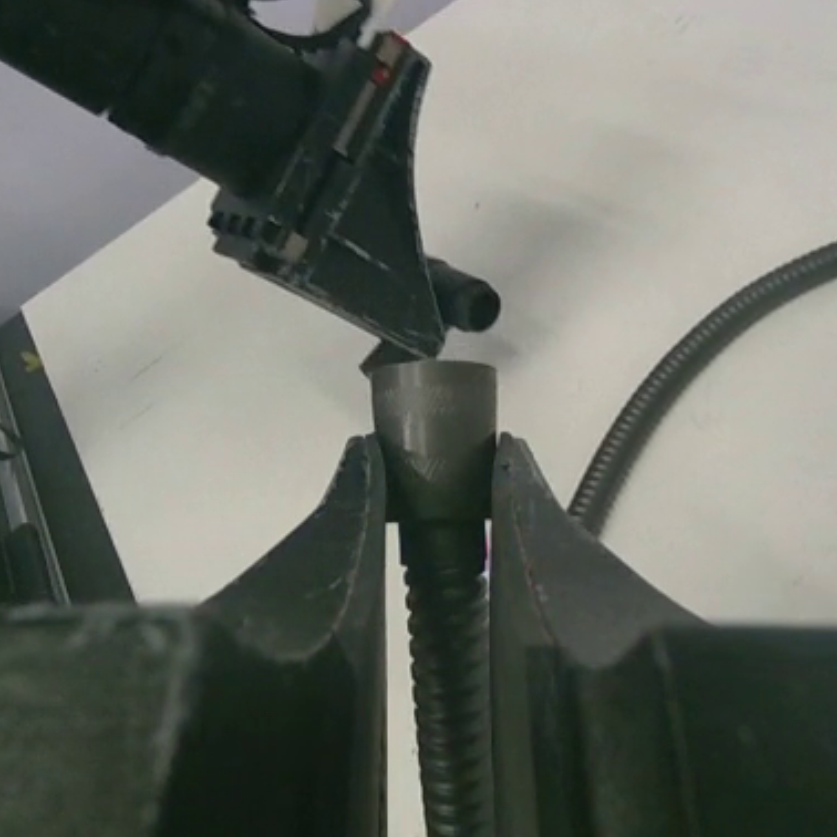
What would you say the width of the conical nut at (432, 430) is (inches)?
It's about 0.7 in across.

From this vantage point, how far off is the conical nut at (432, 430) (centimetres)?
The conical nut at (432, 430) sits about 13.7 cm away.

